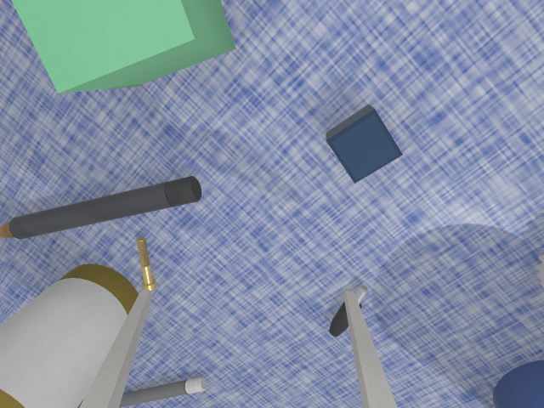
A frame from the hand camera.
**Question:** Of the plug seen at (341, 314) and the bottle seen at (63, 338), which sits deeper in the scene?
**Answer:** The plug

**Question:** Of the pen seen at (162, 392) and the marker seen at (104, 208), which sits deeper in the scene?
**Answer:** The pen

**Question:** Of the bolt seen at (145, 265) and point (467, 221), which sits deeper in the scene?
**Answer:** The bolt seen at (145, 265)

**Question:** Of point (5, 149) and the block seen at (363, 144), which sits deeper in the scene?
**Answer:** Point (5, 149)

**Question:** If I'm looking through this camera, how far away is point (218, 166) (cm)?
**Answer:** 16.8 centimeters

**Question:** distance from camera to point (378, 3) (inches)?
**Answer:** 5.2 inches

